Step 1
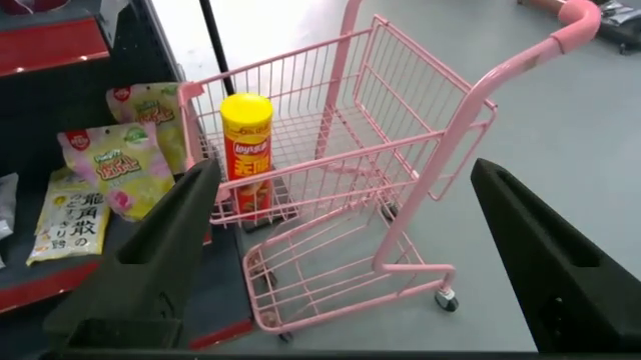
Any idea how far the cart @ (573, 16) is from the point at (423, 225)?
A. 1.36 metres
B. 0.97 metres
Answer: B
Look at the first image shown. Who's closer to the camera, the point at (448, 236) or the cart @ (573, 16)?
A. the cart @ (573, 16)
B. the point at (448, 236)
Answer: A
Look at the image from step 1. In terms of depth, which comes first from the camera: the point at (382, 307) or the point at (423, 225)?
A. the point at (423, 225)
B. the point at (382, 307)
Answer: B
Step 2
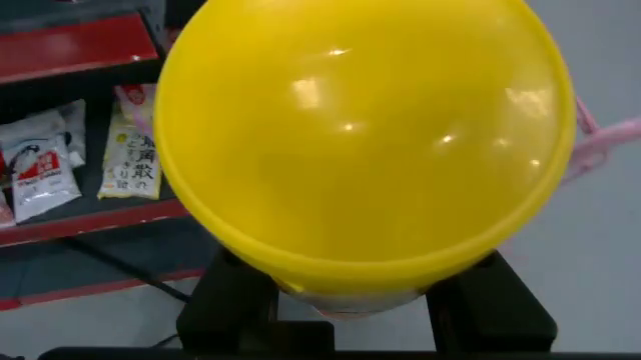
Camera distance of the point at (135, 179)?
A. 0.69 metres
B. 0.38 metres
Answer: A
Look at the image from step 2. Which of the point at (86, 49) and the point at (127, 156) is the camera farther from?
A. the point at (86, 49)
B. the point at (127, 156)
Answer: B
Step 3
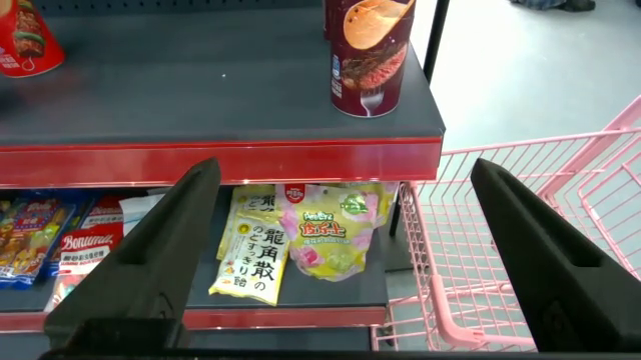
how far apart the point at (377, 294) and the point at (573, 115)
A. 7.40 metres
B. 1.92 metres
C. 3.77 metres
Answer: B
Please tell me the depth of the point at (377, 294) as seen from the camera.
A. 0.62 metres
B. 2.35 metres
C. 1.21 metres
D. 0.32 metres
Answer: A
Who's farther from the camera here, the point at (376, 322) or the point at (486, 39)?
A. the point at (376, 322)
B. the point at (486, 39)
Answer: B
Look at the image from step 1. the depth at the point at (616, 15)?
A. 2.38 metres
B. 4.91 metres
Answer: A
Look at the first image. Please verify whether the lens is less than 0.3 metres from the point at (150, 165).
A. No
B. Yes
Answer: A
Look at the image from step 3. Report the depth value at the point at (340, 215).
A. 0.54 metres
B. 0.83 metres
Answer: A
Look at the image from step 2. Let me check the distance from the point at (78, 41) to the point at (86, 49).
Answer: 0.01 metres.
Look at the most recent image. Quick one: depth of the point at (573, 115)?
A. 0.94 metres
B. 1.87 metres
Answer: B
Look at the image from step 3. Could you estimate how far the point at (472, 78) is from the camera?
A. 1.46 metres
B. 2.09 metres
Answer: B
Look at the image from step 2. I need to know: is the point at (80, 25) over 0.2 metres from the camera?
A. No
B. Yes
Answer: B
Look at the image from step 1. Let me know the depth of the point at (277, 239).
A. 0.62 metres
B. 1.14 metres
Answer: B
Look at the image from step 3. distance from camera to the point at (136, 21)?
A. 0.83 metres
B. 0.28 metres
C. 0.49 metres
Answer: C
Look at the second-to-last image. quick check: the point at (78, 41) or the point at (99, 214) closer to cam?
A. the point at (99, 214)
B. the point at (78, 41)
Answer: B
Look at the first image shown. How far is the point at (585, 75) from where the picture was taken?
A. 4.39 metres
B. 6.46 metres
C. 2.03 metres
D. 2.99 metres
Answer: C
